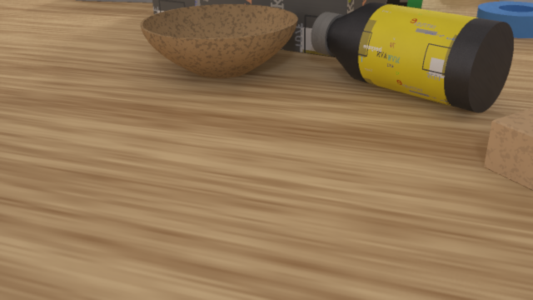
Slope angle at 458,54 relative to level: 65°
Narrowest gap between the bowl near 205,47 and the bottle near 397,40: 11 millimetres
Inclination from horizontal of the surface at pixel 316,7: 90°
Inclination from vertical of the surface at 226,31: 45°
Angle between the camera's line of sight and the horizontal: 26°
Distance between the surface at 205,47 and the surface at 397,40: 119 millimetres
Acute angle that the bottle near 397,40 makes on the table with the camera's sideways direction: 46°
